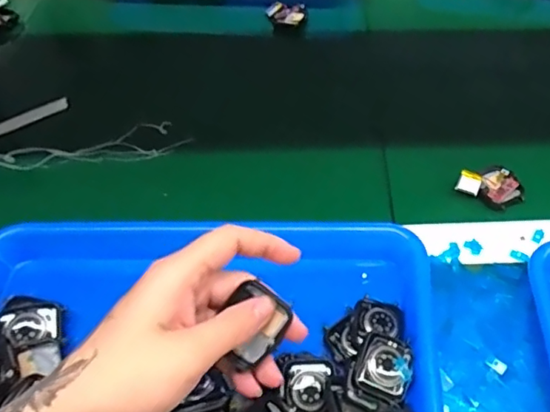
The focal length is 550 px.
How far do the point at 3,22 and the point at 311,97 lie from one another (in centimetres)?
36.9

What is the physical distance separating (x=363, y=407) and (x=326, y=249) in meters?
0.125

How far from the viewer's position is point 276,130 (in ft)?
2.291

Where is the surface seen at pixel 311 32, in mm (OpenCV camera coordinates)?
(47, -214, 677)

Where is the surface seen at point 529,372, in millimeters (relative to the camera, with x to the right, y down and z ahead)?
(179, 117, 364)

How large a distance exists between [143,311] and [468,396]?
219 millimetres

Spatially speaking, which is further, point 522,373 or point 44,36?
point 44,36

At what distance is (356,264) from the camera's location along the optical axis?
42.4cm

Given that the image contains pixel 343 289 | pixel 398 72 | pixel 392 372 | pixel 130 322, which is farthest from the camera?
pixel 398 72

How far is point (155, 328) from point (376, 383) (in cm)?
14.9

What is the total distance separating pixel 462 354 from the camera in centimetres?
37.6

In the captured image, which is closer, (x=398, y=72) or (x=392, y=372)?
(x=392, y=372)

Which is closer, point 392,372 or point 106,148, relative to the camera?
point 392,372

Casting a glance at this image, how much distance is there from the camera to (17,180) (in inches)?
21.97

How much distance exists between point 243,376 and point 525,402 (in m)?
0.192

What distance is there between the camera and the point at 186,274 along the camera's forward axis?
0.991 feet

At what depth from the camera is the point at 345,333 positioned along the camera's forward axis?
1.270ft

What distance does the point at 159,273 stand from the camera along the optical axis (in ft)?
0.982

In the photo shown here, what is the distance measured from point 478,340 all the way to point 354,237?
121 millimetres

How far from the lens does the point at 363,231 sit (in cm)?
42.3

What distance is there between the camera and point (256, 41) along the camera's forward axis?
2.239ft

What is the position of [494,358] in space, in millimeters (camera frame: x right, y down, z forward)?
(156, 109, 373)

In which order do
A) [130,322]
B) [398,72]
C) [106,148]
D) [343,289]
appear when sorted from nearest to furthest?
[130,322] → [343,289] → [106,148] → [398,72]
